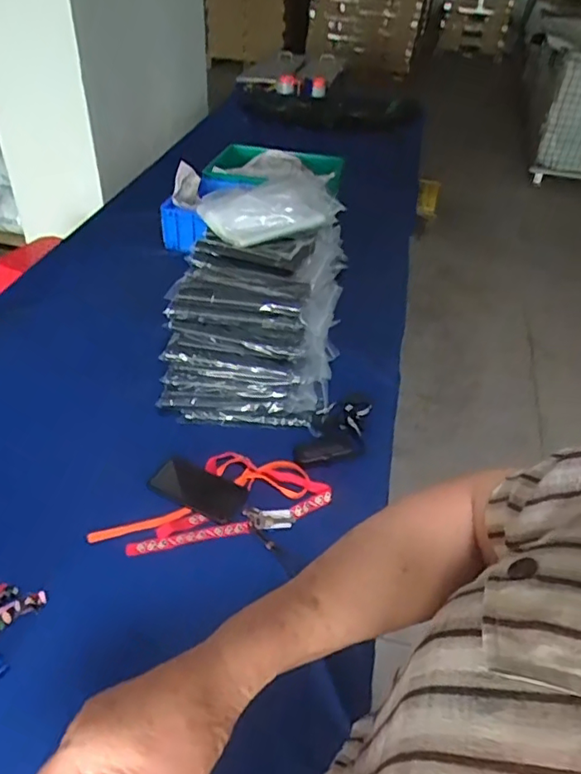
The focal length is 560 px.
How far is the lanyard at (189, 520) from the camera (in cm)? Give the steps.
Edges: (86, 536), (332, 490)
Physical size ≈ 42.6 cm
Size in pixels = √((332 − 86)² + (536 − 490)²) = 250 px
Distance from the camera = focal length × physical size ÷ size in pixels = 560 × 42.6 ÷ 250 = 95.4 cm
